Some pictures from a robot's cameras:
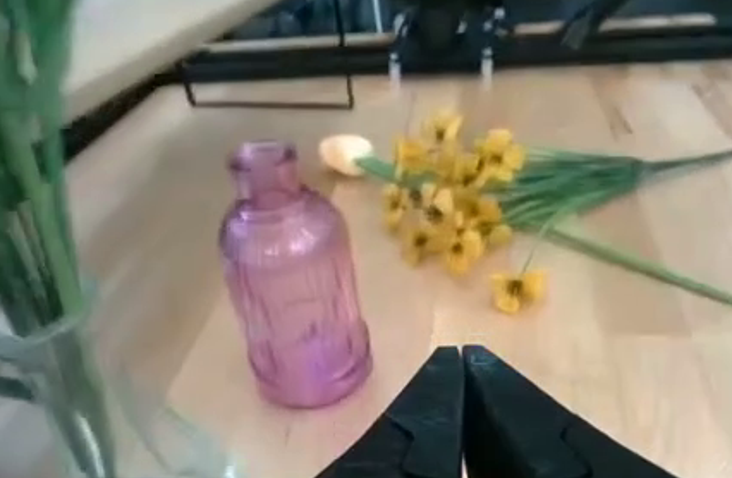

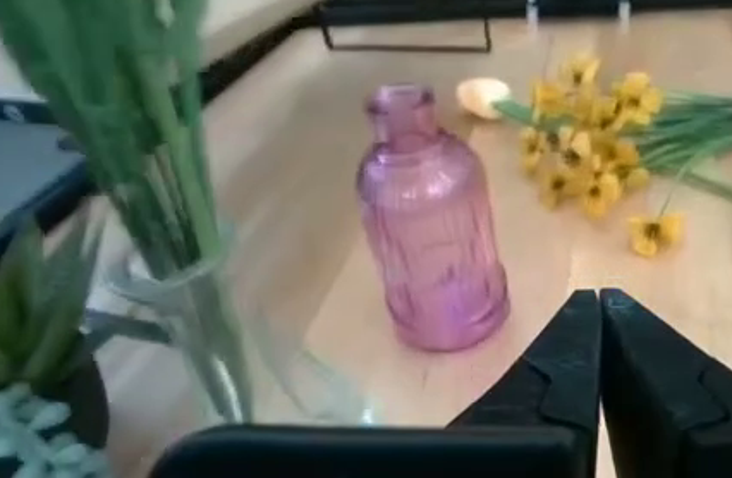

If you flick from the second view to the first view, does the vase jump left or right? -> Left
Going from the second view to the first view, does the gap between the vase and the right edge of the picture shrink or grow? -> Grow
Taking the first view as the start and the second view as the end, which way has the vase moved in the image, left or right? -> Right
